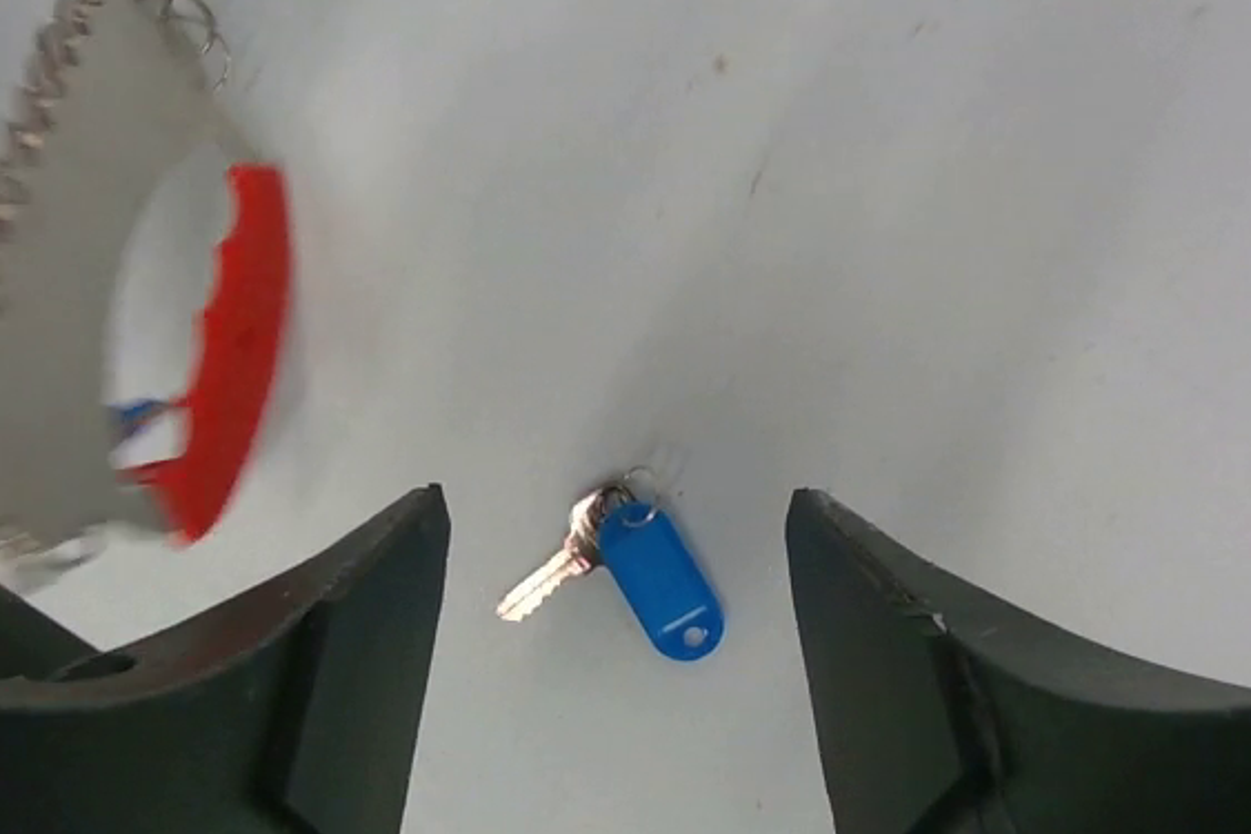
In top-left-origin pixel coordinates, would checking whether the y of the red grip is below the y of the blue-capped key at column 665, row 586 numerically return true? yes
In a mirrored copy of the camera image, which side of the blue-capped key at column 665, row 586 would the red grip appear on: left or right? right
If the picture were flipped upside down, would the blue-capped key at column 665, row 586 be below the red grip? no
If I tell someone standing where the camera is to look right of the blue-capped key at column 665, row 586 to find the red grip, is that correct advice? no
